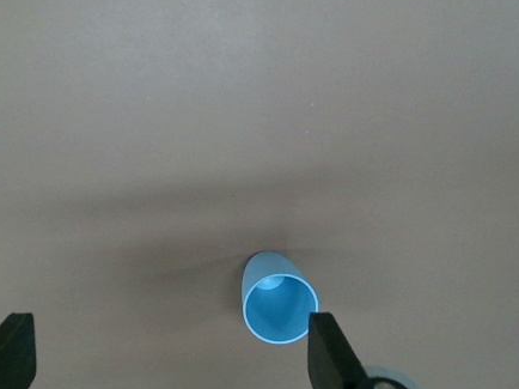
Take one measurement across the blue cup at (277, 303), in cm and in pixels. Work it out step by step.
Physical size ≈ 9.9 cm
Edge pixels: (246, 265), (303, 336)
Apparent size = √((303 - 246)² + (336 - 265)²) = 91 px
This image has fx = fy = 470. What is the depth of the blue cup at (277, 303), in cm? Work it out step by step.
Depth = focal length · physical size / apparent size = 470 · 9.9 / 91 = 51.1 cm
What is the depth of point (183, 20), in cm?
53.9
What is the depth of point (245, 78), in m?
0.550
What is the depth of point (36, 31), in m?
0.538
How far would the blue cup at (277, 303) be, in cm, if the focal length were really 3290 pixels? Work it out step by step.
Depth = focal length · physical size / apparent size = 3290 · 9.9 / 91 = 357.9 cm
